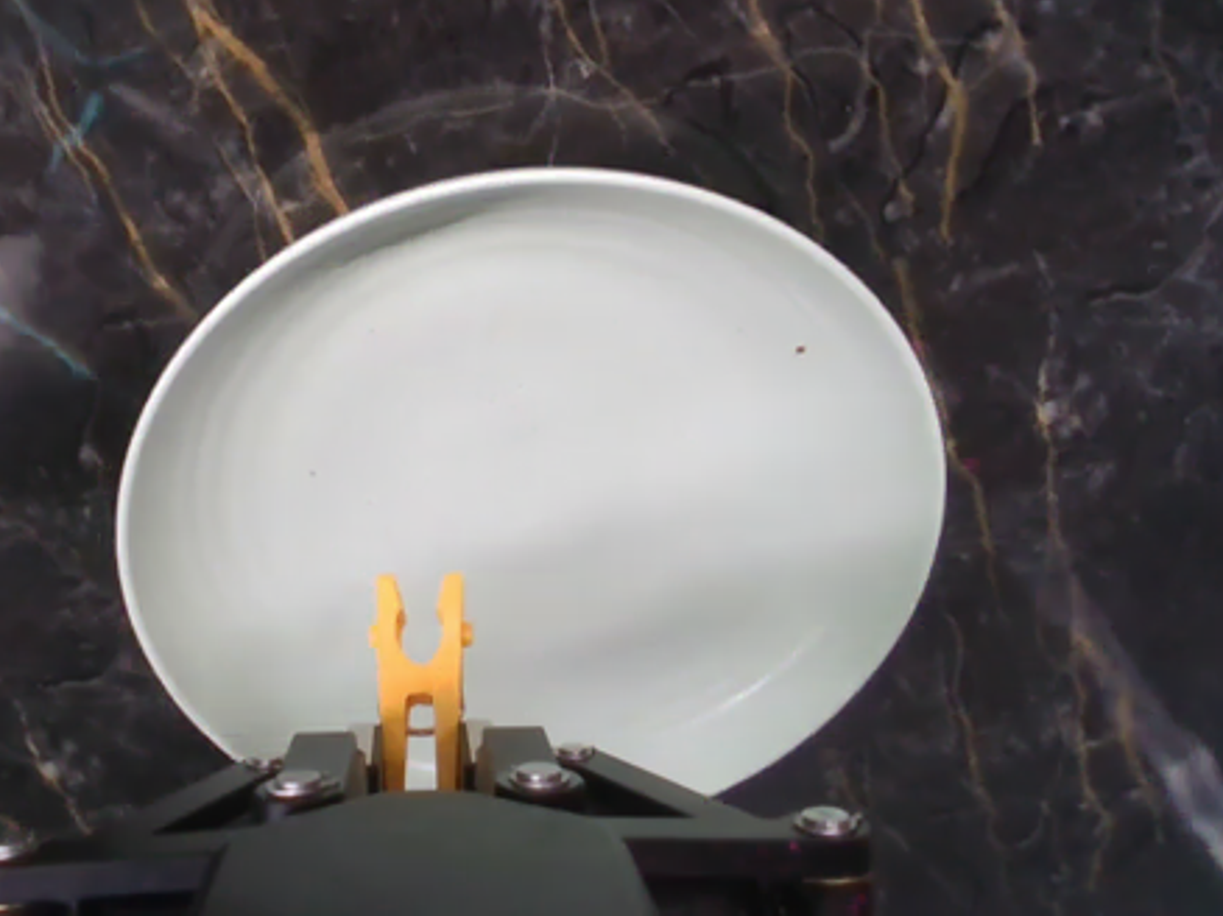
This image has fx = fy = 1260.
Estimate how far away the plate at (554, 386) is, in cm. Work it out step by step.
Real size ≈ 19.0 cm
Opposite edges: (131, 441), (942, 503)
Apparent size = √((942 - 131)² + (503 - 441)²) = 813 px
Distance from the camera = focal length × real size / apparent size = 1260 × 19.0 / 813 = 29.4 cm
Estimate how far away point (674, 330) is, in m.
0.302
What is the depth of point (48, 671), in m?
0.351
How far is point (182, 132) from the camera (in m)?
0.277
